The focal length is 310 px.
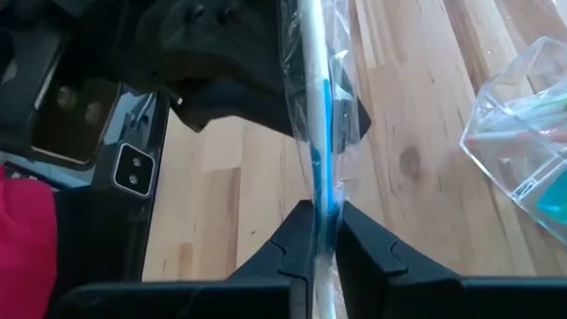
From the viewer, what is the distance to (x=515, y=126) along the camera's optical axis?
7.24 inches

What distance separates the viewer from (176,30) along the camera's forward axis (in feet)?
0.324

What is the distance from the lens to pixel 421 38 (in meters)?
0.301

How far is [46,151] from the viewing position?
0.117 m

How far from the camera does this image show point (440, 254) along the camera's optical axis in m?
0.221

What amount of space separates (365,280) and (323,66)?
64 millimetres

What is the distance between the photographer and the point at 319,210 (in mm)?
96

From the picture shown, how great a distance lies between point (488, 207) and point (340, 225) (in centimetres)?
19.4

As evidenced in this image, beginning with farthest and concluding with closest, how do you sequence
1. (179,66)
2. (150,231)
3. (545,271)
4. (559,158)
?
(150,231) → (545,271) → (559,158) → (179,66)

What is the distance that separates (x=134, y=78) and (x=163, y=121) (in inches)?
9.61

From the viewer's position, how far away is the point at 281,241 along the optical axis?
73 mm

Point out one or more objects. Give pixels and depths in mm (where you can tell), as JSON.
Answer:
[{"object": "handle", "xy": [319, 193], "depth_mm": 97}, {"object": "holder", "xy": [541, 149], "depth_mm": 174}, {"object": "clear wrapper", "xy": [314, 129]}]

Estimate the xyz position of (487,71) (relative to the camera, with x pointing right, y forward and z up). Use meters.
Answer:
(0.182, 0.267, 0.078)

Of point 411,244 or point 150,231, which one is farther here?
point 150,231

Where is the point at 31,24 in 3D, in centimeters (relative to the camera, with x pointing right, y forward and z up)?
(-8.3, 10.4, 4.4)

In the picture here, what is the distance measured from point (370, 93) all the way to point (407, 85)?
34 mm

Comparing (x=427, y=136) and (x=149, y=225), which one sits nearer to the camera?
(x=427, y=136)

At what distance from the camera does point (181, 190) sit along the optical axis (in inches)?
12.47
